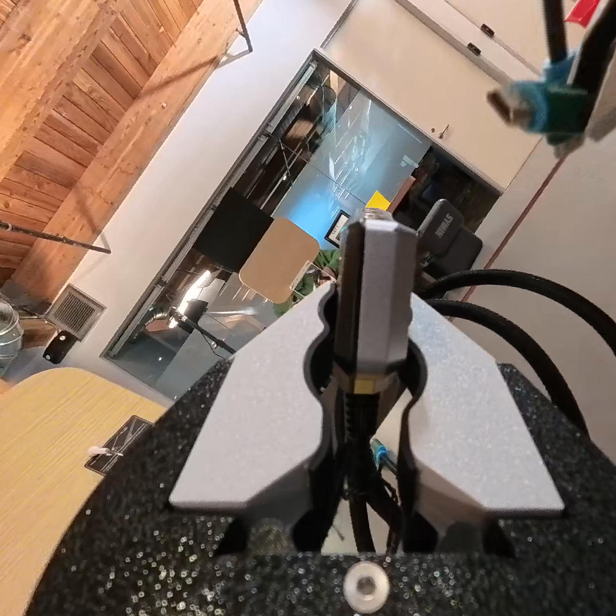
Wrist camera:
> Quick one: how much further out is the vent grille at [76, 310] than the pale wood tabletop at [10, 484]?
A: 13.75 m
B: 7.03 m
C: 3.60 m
C
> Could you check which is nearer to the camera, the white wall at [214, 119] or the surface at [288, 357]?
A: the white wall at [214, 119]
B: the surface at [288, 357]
B
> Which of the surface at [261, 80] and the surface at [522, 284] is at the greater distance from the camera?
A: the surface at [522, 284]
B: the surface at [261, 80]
B
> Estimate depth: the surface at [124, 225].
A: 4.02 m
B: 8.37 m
A
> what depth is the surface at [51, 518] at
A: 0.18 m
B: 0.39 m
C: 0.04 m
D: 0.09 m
B
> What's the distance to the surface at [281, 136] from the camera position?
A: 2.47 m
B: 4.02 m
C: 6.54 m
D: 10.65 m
B
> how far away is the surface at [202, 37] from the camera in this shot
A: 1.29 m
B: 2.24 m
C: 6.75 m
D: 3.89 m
D
